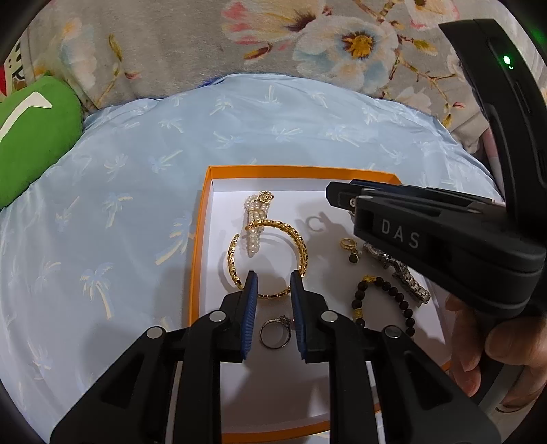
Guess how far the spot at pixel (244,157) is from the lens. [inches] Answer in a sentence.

From the lens, the spot at pixel (244,157) is about 9.9 in away.

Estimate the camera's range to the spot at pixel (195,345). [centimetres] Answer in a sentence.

In this image, the depth of the spot at pixel (195,345) is roughly 6.0 cm.

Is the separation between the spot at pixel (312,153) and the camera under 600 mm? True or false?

True.

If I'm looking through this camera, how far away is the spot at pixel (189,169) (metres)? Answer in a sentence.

The depth of the spot at pixel (189,169) is 0.225 m.

